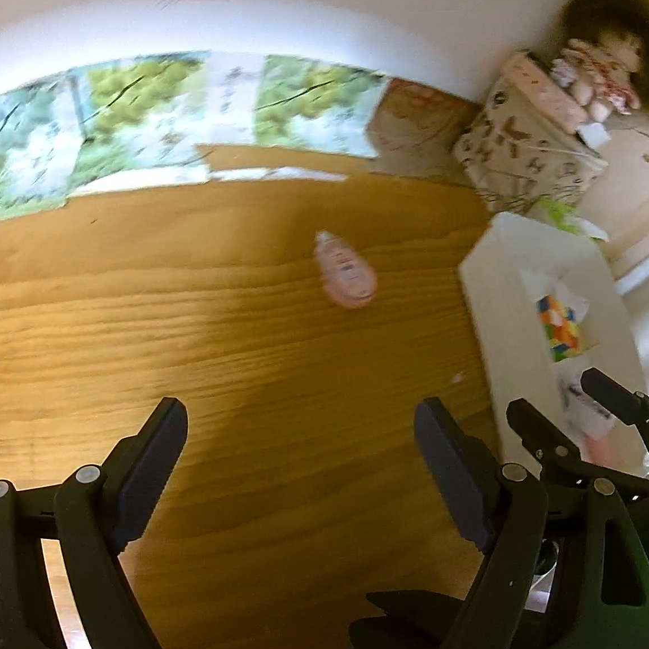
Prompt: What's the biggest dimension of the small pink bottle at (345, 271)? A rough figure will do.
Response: 3 inches

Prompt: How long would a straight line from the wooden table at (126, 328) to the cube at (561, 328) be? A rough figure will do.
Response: 16 inches

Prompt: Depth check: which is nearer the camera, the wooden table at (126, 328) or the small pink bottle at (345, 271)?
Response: the wooden table

